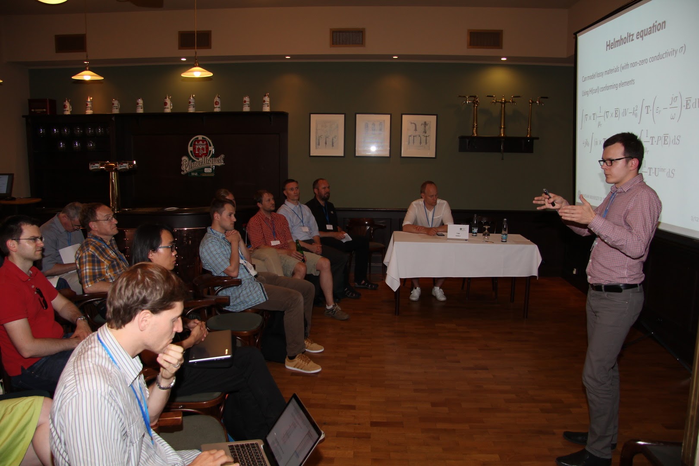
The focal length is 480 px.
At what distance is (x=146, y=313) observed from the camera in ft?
4.72

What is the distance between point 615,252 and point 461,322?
102 inches

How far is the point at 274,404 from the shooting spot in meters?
2.54

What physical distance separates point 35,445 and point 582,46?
4.22 m

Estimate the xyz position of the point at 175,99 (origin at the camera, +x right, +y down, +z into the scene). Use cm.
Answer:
(-266, -204, 733)

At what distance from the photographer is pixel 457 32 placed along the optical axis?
6562mm

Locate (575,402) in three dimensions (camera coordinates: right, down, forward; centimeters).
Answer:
(154, 116, 327)

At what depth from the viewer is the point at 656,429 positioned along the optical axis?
9.58ft

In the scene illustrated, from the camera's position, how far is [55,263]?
13.4 feet

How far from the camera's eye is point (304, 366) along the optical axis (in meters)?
3.69

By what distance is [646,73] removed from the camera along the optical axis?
2.96m

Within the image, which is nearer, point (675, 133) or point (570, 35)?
point (675, 133)

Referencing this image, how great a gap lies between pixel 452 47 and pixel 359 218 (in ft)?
8.80

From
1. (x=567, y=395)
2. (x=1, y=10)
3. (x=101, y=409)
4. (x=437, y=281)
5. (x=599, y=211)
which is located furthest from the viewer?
(x=1, y=10)

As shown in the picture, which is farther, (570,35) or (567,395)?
(570,35)

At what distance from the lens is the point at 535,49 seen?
657cm

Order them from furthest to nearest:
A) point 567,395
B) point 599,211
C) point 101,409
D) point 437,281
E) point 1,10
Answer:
point 1,10 > point 437,281 > point 567,395 > point 599,211 > point 101,409

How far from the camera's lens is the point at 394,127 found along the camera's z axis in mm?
7105

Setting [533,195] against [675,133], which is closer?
[675,133]

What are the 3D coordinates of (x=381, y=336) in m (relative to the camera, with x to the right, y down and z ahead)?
(0.30, 0.97, 4.46)

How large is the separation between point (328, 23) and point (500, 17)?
2.36 metres

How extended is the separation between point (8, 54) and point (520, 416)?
8.34 metres

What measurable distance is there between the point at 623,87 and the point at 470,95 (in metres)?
3.96
